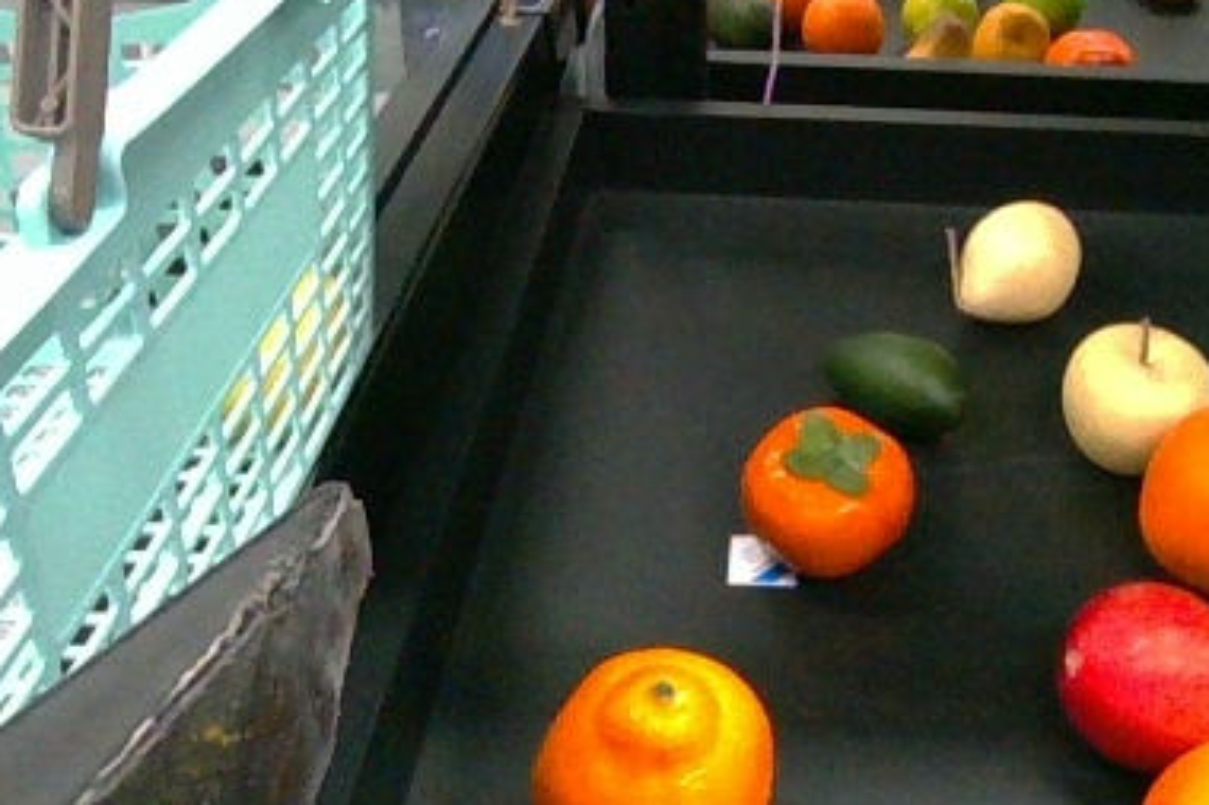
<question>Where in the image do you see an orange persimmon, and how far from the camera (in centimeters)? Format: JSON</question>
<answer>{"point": [828, 491], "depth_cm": 62.4}</answer>
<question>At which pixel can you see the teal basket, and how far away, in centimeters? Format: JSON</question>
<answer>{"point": [58, 294], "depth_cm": 23.7}</answer>
